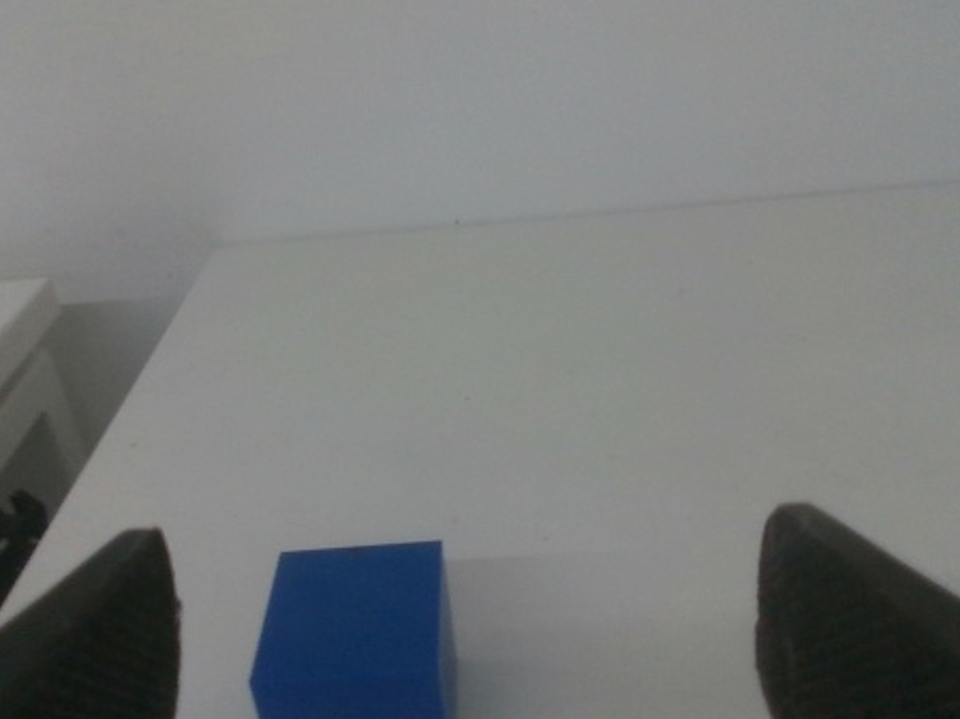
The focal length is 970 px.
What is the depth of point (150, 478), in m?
0.438
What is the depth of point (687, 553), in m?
0.350
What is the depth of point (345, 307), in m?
0.564
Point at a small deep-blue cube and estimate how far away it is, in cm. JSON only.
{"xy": [353, 664], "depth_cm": 26.1}
